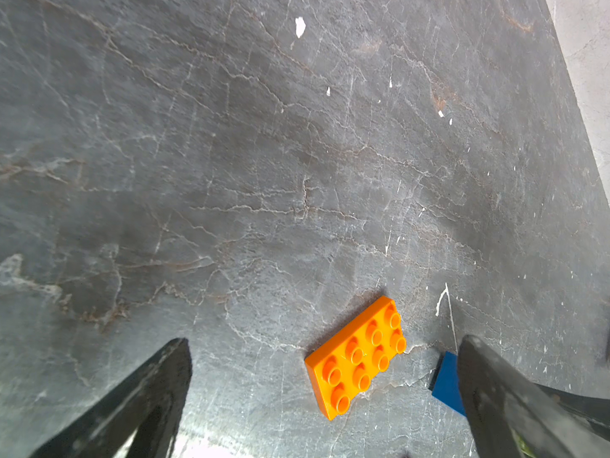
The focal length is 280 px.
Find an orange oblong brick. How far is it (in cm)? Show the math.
Position in the image: (348, 361)
Edges: (315, 394), (400, 323)
Size in the image = √((400 - 315)² + (394 - 323)²) = 111 px
Physical size ≈ 6.1 cm
Depth = focal length · physical size / size in the image = 280 · 6.1 / 111 = 15.4 cm
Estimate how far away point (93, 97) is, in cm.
9.9
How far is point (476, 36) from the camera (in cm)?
25.2
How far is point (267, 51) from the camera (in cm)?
13.8
